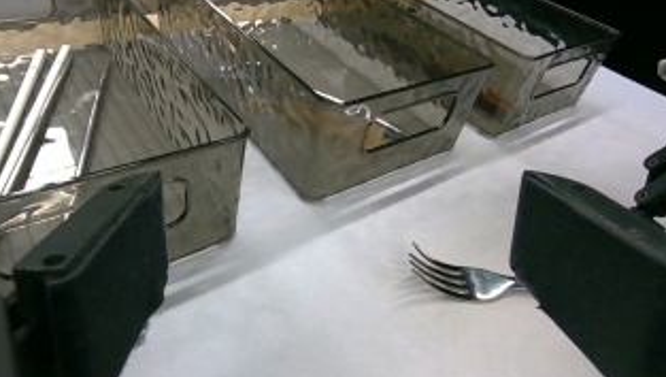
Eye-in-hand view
Q1. What's the difference between how far the fork prongs at (450, 273) is and how far pixel (364, 375) is from the camera? Round it. Use a full sentence.
A1. In this image, the fork prongs at (450, 273) are behind pixel (364, 375) by roughly 2 inches.

Q2. What's the range from the camera to pixel (379, 64)? Round it. Use a full sentence.
A2. The estimated depth of pixel (379, 64) from the camera is 17 inches.

Q3. So how much further back is pixel (286, 152) than pixel (637, 309), then? Round it. Use a full sentence.
A3. The distance from the camera to pixel (286, 152) minus the distance to pixel (637, 309) comes out to 9 inches.

Q4. Find the distance between pixel (509, 182) and the fork prongs at (450, 273). Round it. Use a full sentence.
A4. Measured in 3D, the distance from pixel (509, 182) to the fork prongs at (450, 273) is 5 inches.

